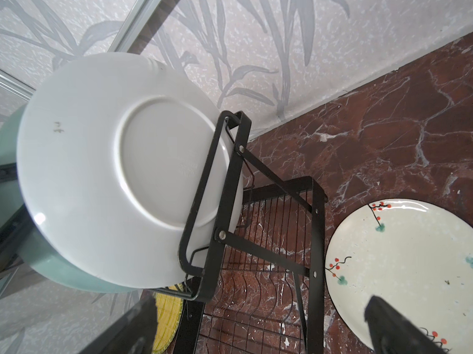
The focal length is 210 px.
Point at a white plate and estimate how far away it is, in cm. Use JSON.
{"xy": [116, 131], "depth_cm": 15.1}
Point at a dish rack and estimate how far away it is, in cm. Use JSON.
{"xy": [249, 320], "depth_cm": 41.6}
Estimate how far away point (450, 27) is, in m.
0.401
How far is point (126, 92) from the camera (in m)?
0.164
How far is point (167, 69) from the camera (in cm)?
20.5
